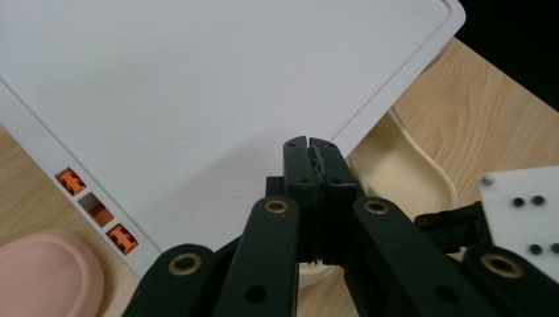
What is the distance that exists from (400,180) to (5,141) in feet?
1.30

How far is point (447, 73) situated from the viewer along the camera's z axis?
428mm

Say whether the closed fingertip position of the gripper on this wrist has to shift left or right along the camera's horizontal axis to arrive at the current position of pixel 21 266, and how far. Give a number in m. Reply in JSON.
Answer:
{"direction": "left", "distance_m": 0.190}

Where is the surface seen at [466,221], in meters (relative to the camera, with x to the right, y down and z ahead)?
(0.123, 0.041, 0.188)

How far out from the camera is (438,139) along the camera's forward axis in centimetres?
36.6

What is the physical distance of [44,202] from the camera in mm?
245

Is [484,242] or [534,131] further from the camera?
[534,131]

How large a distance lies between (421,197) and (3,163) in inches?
16.28

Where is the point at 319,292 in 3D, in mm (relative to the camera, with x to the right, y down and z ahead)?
(36, 120, 257)

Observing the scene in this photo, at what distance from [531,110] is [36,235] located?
618 millimetres

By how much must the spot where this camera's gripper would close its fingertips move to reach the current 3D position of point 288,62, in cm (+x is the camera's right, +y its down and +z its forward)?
(-0.4, -7.0, 9.2)

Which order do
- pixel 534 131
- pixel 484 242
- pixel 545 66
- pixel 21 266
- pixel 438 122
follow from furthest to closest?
pixel 545 66
pixel 534 131
pixel 438 122
pixel 21 266
pixel 484 242

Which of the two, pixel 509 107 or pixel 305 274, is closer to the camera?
pixel 305 274

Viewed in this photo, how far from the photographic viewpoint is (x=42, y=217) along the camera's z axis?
24.0cm

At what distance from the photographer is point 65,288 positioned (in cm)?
19.8

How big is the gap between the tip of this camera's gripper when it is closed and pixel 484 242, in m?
0.14

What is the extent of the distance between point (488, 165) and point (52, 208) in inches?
18.87

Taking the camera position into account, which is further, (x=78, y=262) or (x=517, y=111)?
(x=517, y=111)

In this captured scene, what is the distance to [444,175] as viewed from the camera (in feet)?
1.10

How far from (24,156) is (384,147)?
368 millimetres

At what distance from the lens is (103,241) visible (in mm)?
242

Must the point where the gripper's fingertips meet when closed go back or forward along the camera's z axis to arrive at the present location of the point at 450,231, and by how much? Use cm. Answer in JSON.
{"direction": "forward", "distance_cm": 8.2}

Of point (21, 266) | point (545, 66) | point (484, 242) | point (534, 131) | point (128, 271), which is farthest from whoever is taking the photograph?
point (545, 66)

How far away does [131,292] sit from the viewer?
0.23 metres

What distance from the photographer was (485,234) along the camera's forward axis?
0.17 meters

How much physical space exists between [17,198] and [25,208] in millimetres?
11

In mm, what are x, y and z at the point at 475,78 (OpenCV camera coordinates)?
(301, -123, 436)
